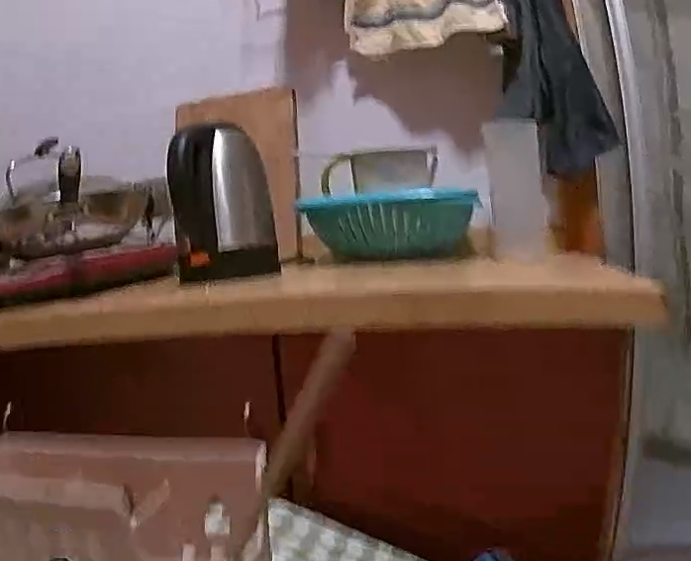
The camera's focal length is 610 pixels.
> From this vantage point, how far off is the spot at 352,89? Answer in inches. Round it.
About 46 inches
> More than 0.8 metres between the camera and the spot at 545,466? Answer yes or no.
No
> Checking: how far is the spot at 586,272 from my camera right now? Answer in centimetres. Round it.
About 70 centimetres
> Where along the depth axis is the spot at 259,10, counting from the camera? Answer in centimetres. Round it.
About 119 centimetres
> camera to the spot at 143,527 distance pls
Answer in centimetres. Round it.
About 31 centimetres
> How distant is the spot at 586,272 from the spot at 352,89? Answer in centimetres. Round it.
About 66 centimetres
